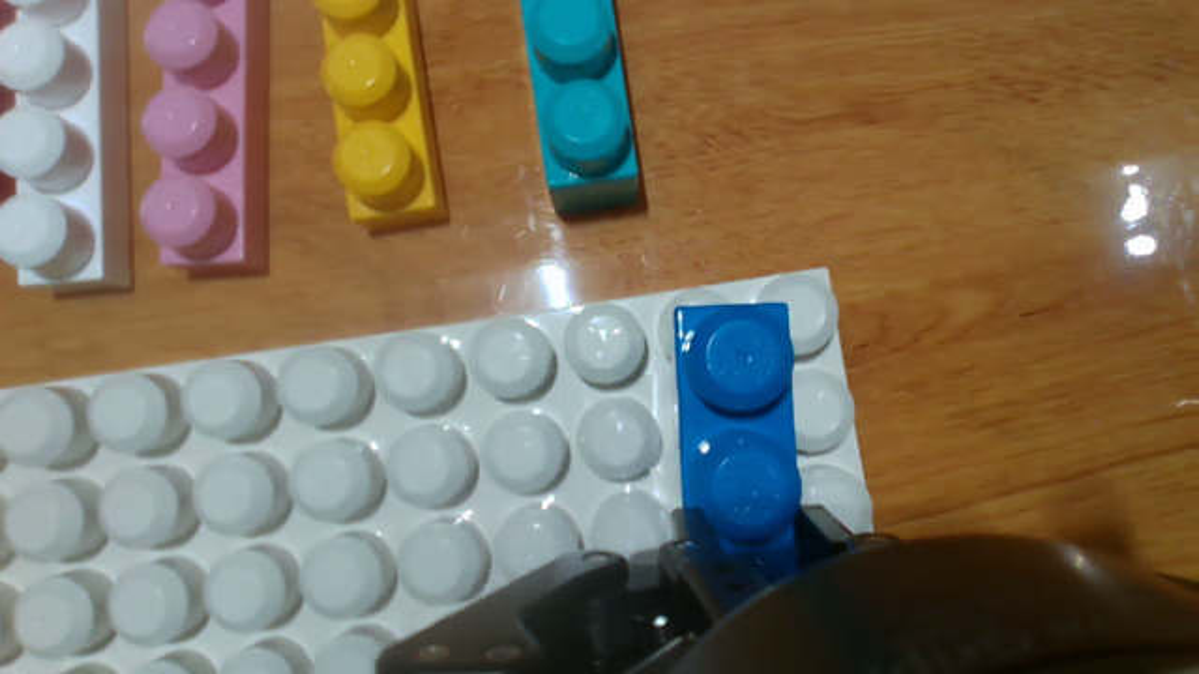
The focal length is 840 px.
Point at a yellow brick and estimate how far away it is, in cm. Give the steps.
Pixel: (360, 73)
Endpoints: (335, 117), (430, 103)
Size in pixels = sqrt((430 - 335)^2 + (117 - 103)^2) = 96 px
True size ≈ 3.4 cm
Distance = focal length * true size / size in pixels = 840 * 3.4 / 96 = 29.8 cm
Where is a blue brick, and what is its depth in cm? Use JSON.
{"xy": [572, 38], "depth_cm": 26.8}
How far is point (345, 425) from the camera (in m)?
0.289
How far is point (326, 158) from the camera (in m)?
0.325
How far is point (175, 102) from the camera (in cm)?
29.1
